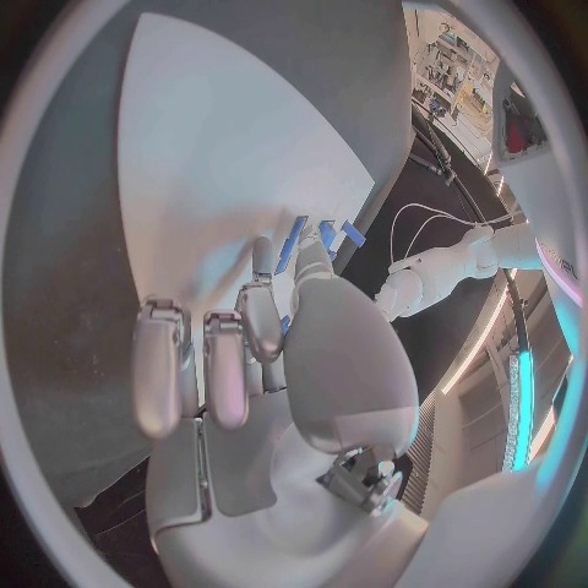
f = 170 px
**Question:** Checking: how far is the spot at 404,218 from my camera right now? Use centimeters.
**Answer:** 57.7

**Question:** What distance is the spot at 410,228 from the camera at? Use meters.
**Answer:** 0.570

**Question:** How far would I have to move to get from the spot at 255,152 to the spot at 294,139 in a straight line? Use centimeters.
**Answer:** 3.2

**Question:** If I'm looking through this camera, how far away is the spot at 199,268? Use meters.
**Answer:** 0.098

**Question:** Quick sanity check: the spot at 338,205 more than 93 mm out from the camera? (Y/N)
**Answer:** Y

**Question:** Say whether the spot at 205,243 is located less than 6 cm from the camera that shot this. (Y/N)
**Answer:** N

